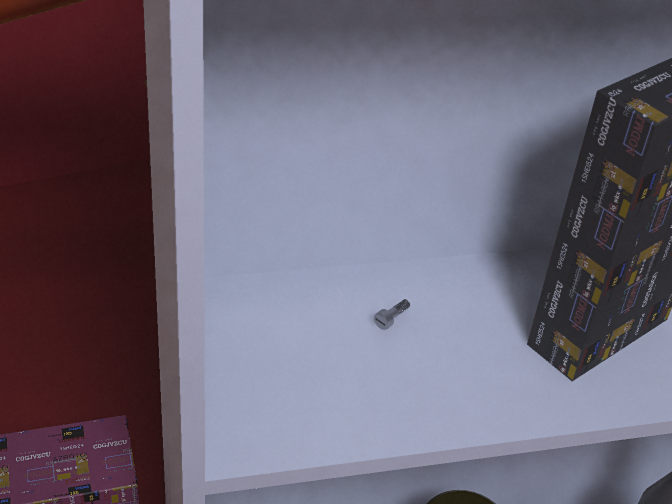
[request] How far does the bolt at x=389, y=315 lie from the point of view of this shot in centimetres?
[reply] The depth is 63.1 centimetres.
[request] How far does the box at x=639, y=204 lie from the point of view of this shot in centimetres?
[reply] The depth is 53.8 centimetres.
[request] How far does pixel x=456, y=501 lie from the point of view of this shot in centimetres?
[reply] The depth is 78.2 centimetres.
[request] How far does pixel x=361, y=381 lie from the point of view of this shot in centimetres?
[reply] The depth is 60.4 centimetres.
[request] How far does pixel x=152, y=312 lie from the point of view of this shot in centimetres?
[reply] The depth is 109.4 centimetres.
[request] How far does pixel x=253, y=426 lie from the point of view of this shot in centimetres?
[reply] The depth is 57.4 centimetres.
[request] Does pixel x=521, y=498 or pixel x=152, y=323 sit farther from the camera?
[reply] Pixel x=152, y=323 sits farther back.
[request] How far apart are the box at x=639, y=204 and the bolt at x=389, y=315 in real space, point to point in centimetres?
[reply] It's about 16.5 centimetres.
